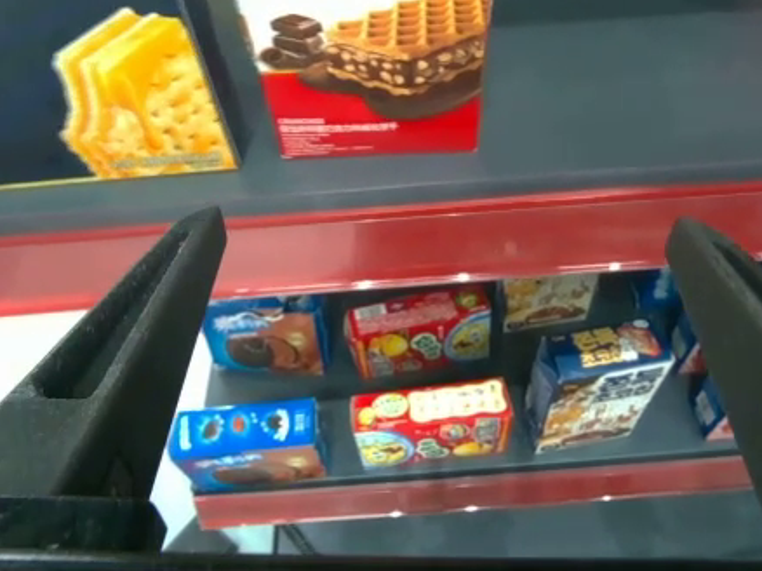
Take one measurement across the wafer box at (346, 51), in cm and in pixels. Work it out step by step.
Actual size ≈ 9.3 cm
Opposite edges: (251, 51), (484, 51)
Size in pixels = 484 - 251 = 233 px
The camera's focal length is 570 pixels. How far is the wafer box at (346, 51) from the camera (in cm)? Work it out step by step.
Depth = focal length * actual size / size in pixels = 570 * 9.3 / 233 = 22.8 cm
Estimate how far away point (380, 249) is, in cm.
25.8
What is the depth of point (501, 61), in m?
0.308
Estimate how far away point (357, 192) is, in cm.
25.2
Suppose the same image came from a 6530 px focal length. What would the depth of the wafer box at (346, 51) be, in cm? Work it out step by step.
Depth = focal length * actual size / size in pixels = 6530 * 9.3 / 233 = 260.6 cm
